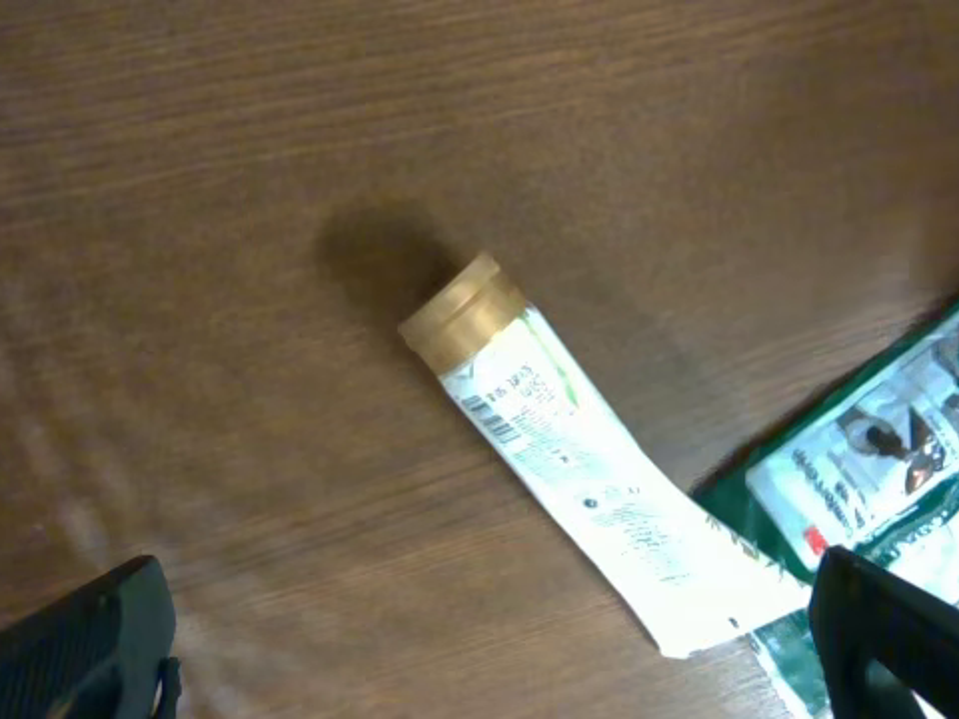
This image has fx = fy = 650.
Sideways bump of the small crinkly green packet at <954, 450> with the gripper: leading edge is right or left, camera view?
Right.
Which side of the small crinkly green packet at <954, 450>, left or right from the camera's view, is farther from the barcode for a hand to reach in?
Right.
